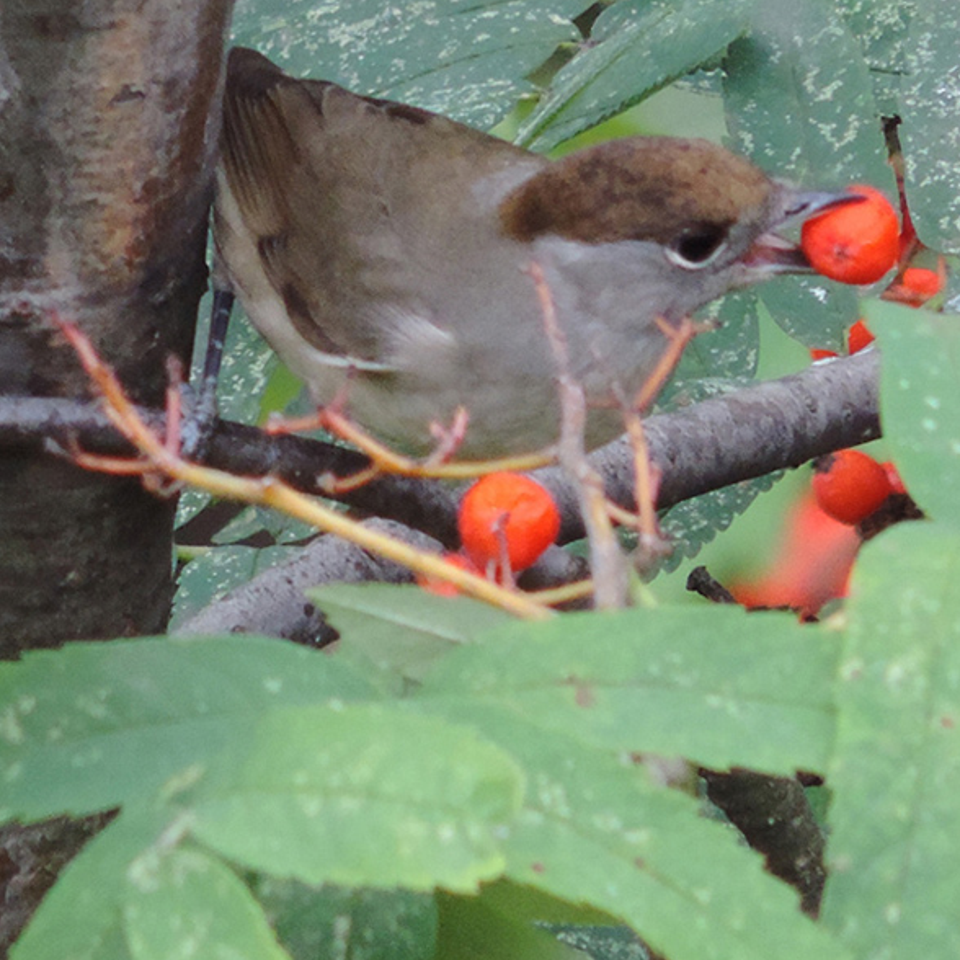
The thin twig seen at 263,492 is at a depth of 33.1 cm.
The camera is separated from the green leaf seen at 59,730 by 30.3 cm.
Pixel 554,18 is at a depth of 49.6 cm.
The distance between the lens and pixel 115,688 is 30.5 cm.
